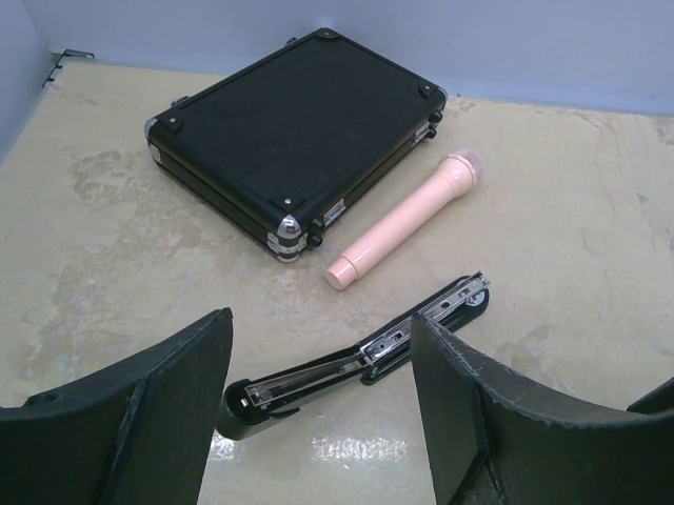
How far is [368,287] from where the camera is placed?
15.98 inches

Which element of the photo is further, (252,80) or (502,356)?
(252,80)

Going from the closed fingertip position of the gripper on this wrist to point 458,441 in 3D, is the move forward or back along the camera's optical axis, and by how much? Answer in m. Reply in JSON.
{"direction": "back", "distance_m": 0.056}

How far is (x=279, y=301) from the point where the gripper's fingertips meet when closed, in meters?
0.24

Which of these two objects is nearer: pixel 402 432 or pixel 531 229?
pixel 402 432

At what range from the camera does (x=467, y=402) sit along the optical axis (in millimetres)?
87

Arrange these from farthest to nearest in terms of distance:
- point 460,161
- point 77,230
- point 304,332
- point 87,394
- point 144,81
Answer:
point 144,81
point 460,161
point 77,230
point 304,332
point 87,394

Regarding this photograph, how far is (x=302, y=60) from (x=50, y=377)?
424 millimetres

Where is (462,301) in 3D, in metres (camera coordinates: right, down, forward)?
(0.109, 0.042, 0.374)

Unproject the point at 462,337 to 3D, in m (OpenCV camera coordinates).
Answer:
(0.113, 0.077, 0.388)

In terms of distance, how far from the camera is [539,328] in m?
0.40

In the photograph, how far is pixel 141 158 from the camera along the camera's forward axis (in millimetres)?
466

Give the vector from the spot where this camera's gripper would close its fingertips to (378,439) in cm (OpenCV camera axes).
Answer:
(3.6, 12.3, 18.1)

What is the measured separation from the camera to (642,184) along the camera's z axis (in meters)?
0.54

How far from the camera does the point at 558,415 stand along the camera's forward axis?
0.06 metres

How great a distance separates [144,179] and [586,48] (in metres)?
0.62

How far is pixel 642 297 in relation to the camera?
43.9 cm

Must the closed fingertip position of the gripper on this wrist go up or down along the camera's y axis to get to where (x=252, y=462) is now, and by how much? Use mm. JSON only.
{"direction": "down", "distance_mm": 133}

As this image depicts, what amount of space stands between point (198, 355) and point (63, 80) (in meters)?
0.58

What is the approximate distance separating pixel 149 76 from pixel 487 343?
0.54m

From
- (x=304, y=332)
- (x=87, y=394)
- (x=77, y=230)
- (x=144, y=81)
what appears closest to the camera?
(x=87, y=394)

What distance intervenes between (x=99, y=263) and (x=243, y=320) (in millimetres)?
151

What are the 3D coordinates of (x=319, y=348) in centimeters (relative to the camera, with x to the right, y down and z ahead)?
(-2.1, 8.3, 36.6)

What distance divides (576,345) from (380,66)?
390mm

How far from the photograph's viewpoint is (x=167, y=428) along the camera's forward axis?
93mm

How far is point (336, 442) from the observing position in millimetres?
324

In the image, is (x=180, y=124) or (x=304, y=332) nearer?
(x=304, y=332)
